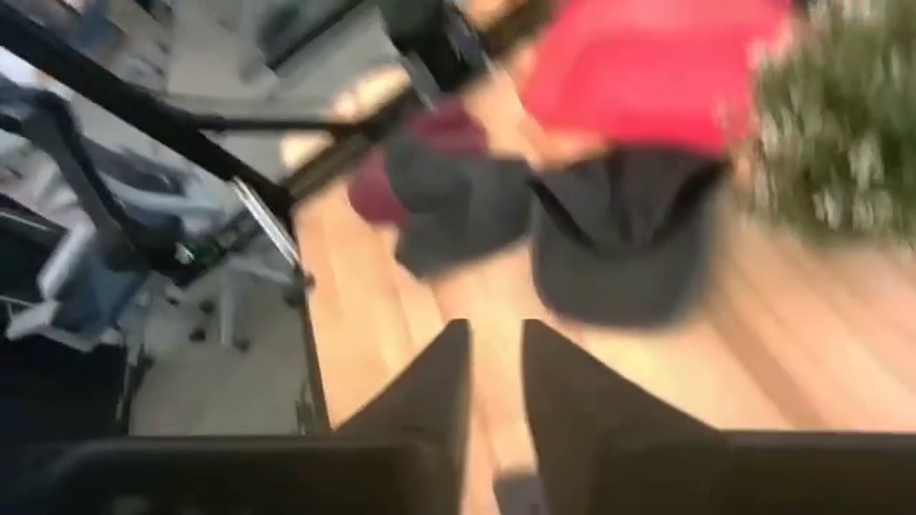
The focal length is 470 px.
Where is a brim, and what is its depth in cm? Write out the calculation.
Location: (634, 288)
Edges: (533, 267), (709, 261)
Size in the image = √((709 − 533)² + (267 − 261)²) = 176 px
Actual size ≈ 16.9 cm
Distance = focal length × actual size / size in the image = 470 × 16.9 / 176 = 45.1 cm
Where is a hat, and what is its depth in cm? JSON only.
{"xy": [621, 206], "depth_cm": 50.5}
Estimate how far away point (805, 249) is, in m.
0.424
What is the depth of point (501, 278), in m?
0.564
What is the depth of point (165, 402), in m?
2.186
